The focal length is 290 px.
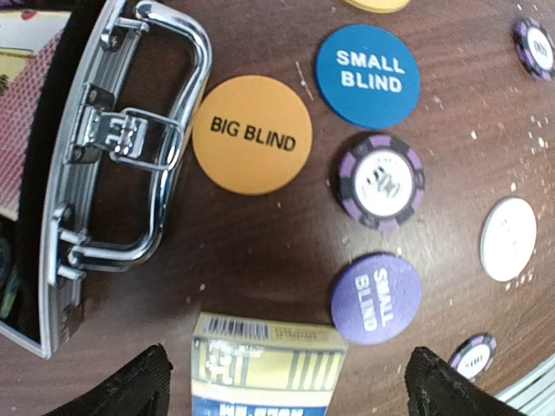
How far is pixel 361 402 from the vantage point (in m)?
0.144

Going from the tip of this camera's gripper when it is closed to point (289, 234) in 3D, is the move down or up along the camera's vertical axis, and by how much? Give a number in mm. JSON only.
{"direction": "up", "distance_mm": 45}

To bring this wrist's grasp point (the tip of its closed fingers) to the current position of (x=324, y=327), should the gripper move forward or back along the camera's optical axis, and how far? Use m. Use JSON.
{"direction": "forward", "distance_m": 0.039}

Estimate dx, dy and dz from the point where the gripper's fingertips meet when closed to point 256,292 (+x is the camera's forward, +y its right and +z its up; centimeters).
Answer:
(3.4, -1.4, 1.9)

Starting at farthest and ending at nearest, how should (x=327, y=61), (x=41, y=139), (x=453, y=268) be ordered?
1. (x=453, y=268)
2. (x=327, y=61)
3. (x=41, y=139)

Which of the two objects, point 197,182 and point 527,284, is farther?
point 527,284

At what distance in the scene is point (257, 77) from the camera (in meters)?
0.109

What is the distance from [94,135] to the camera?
3.29 inches

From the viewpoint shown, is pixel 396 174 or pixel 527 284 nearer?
pixel 396 174

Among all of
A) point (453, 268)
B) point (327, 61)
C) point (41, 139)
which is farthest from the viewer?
point (453, 268)

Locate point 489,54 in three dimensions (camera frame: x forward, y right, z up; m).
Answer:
(0.116, 0.112, 0.089)

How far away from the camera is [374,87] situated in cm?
11.3

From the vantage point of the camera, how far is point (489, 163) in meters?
0.126

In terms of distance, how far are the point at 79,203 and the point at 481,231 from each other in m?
0.192

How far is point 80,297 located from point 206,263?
0.071 meters

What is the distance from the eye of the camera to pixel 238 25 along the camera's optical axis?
4.20 inches

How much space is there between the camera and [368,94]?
11.3 centimetres

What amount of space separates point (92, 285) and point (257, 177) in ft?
0.321

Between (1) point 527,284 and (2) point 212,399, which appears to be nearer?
(2) point 212,399

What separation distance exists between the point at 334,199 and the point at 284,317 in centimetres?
5.8

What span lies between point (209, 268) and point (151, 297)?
0.033 meters

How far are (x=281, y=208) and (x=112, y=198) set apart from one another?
75mm

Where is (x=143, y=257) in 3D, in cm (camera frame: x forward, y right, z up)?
(10.8, -5.7, -1.7)

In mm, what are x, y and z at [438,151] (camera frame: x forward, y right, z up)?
(123, 72, 31)

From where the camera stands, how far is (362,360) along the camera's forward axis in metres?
0.138

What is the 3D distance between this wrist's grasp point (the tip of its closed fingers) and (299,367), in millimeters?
23

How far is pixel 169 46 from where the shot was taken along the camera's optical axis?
0.343 ft
